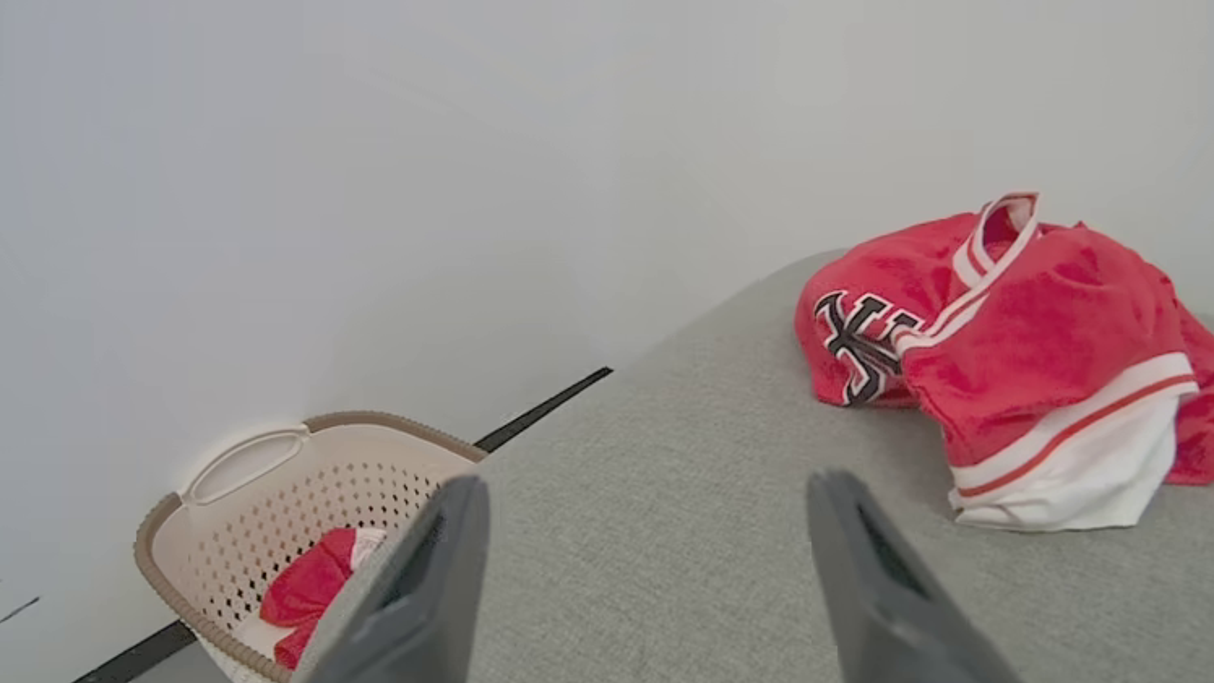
- Locate any garment and estimate the distance from the camera (inches).
- [1028, 357], 12 inches
